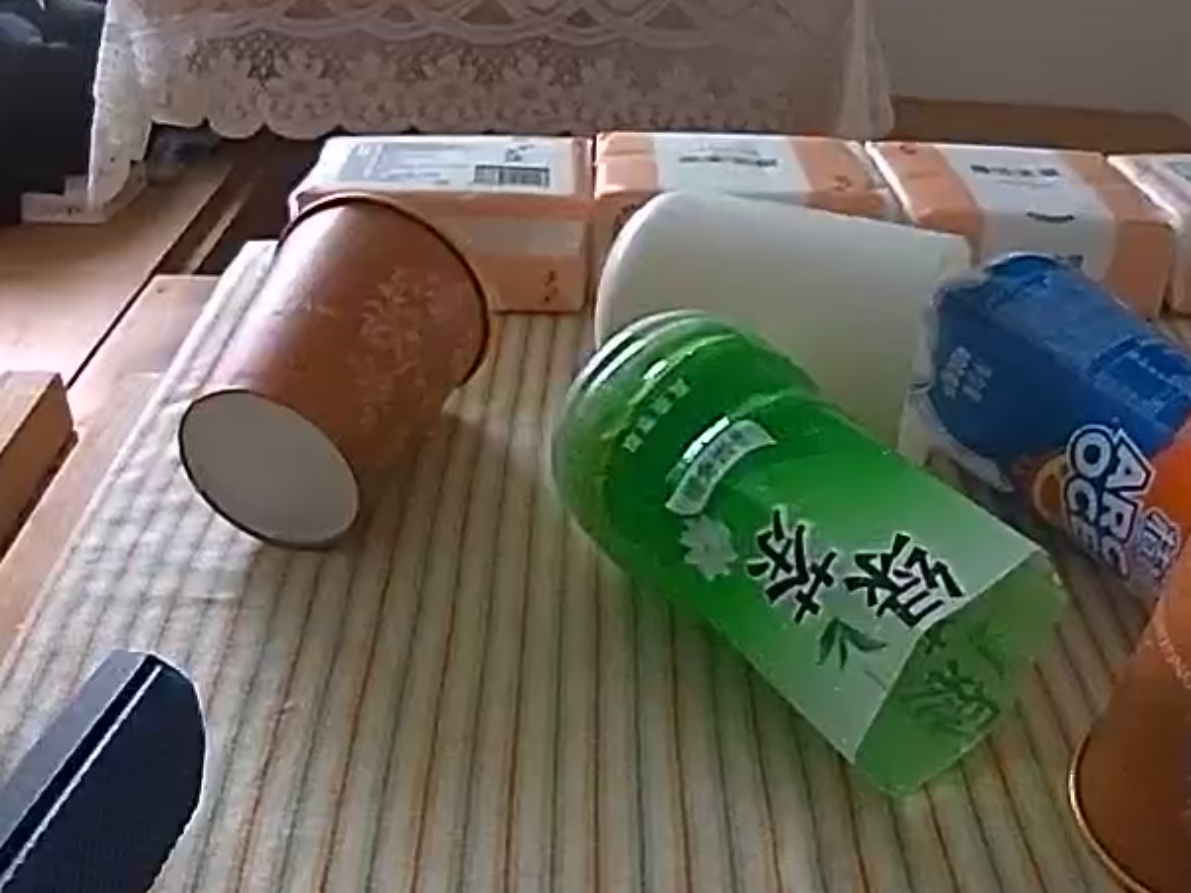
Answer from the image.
If I pad the canvas so the orange paper cup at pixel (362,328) ends up centred, which side needs no padding, left or right? right
After rotating the image 360 degrees, does the green bottle at pixel (868,587) appear to the left of the orange paper cup? no
